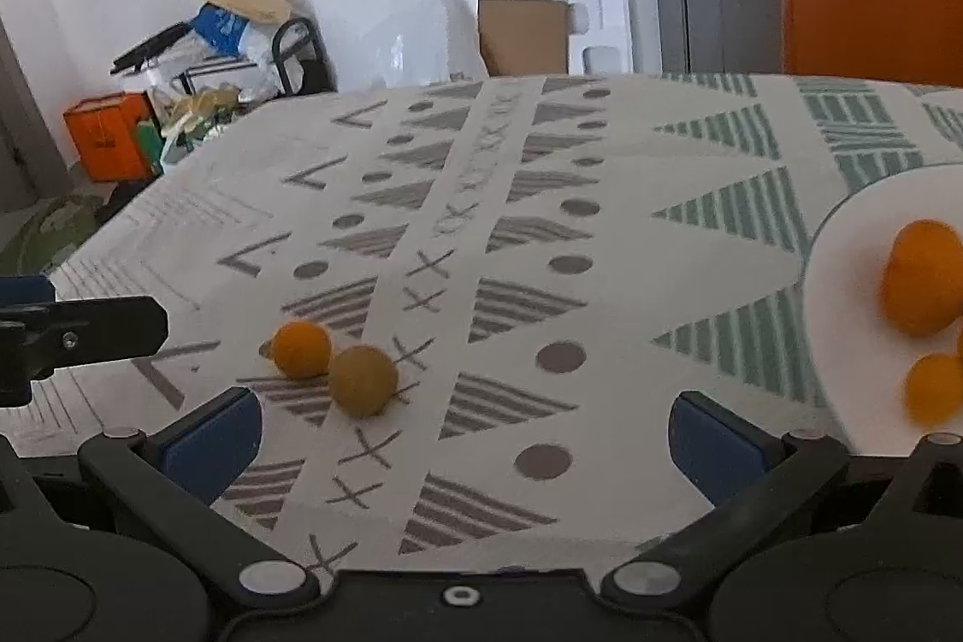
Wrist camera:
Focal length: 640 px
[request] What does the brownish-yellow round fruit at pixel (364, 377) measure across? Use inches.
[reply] 1.0 in
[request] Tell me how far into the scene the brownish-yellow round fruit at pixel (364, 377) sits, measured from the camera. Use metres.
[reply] Its depth is about 0.232 m.
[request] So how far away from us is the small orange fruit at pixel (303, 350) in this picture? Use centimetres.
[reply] The depth is 25.2 cm.
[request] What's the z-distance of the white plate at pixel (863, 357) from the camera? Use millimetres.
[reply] I'd say 186 mm.
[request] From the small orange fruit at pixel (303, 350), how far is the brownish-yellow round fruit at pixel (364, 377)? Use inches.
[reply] The distance is about 1.4 in.
